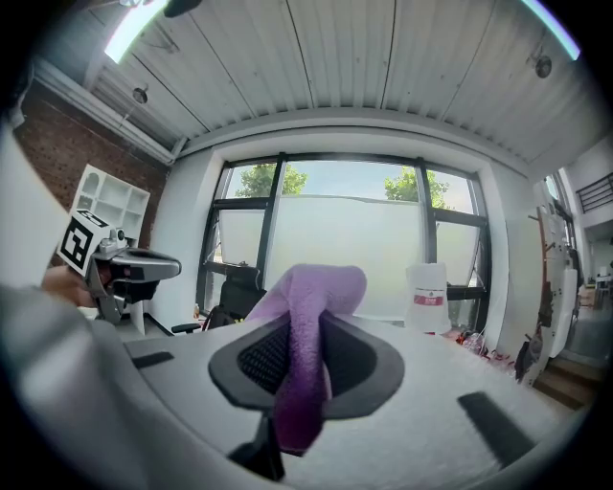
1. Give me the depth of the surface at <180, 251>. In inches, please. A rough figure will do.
57
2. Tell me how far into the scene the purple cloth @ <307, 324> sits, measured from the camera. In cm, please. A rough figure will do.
9
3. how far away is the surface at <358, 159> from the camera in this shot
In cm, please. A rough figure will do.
157
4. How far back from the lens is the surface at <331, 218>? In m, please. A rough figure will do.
1.54
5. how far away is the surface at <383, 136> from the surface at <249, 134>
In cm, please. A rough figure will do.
158
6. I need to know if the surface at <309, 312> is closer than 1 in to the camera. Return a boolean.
False
